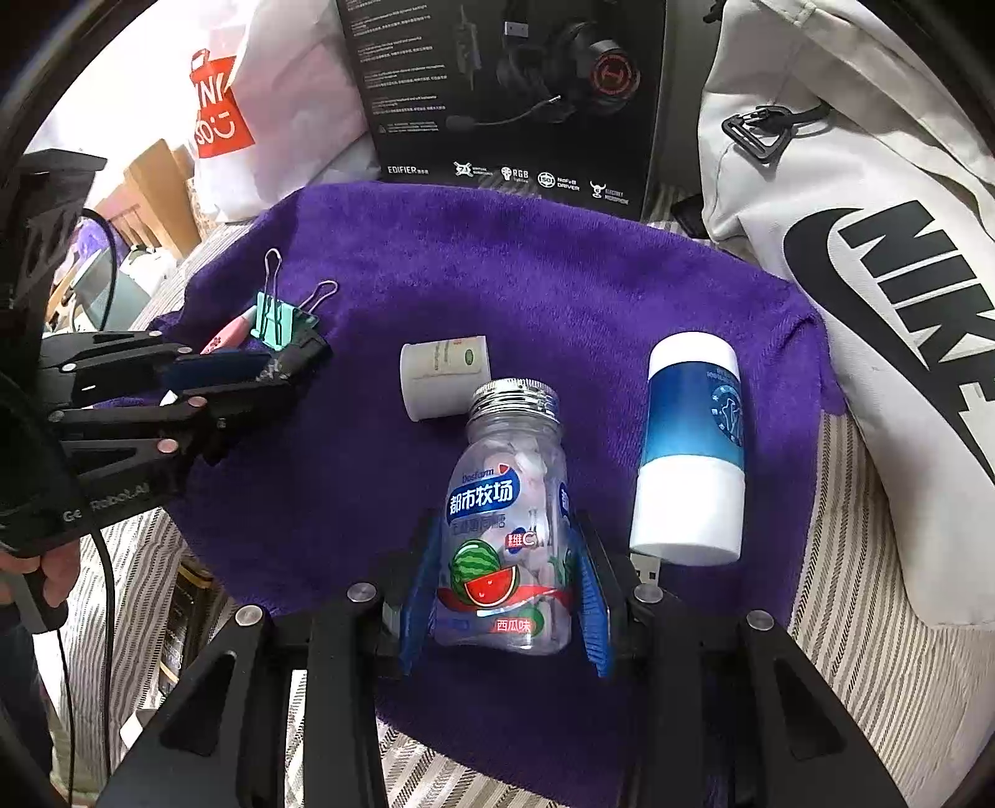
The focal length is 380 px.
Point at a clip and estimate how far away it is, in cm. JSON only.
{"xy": [276, 321], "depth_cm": 17.0}
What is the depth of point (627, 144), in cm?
16.8
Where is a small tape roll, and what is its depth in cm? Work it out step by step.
Pixel: (443, 375)
Opposite edges: (400, 384), (490, 374)
Span in the image = √((490 - 400)² + (384 - 374)²) = 91 px
True span ≈ 3.1 cm
Distance = focal length × true span / span in the image = 380 × 3.1 / 91 = 12.9 cm
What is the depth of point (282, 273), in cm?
21.3
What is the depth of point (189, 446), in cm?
9.3
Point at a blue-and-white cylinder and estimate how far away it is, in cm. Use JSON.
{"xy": [694, 447], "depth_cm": 10.1}
